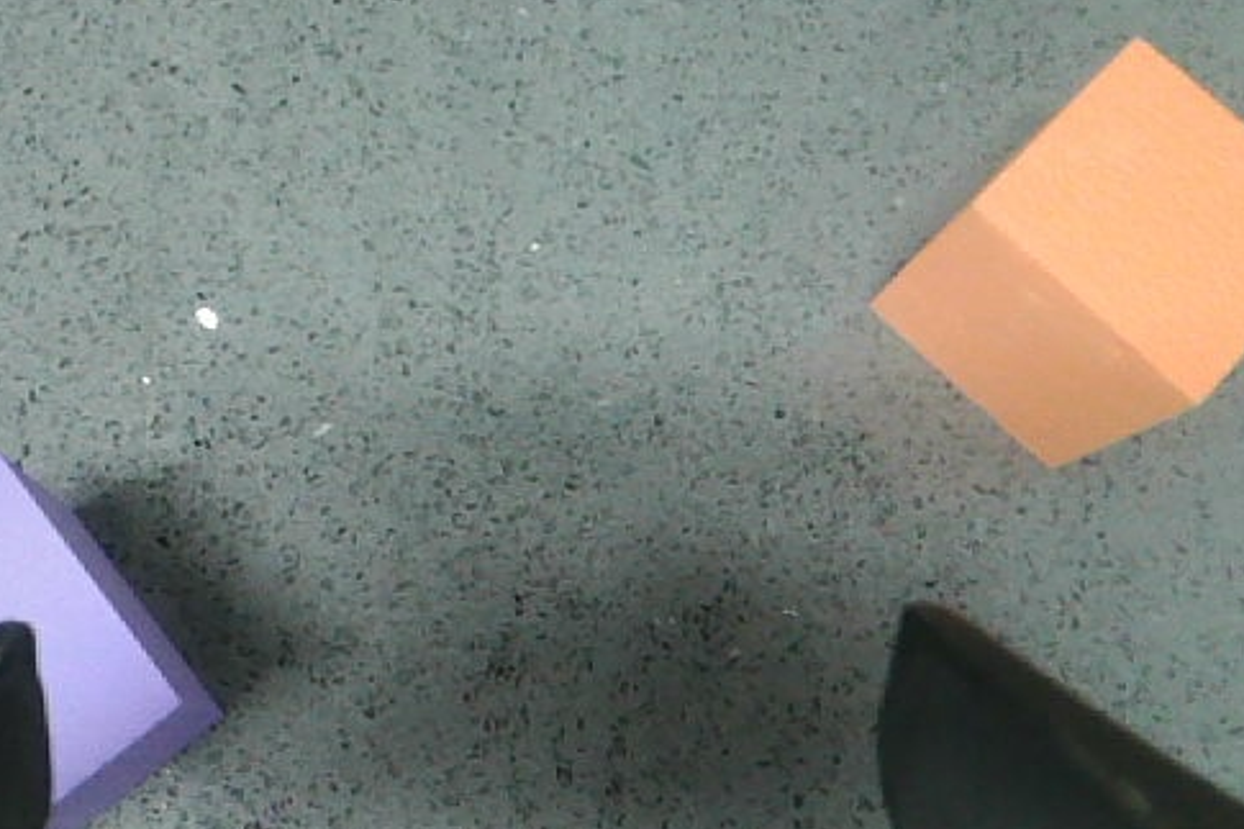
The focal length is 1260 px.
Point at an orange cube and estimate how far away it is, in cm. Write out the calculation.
Position in the image: (1117, 268)
Opposite edges: (1007, 168), (1227, 372)
Size in the image = √((1227 - 1007)² + (372 - 168)²) = 300 px
Real size ≈ 6.0 cm
Depth = focal length · real size / size in the image = 1260 · 6.0 / 300 = 25.2 cm
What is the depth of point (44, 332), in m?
0.306
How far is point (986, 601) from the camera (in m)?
0.302
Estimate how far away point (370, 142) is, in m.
0.327
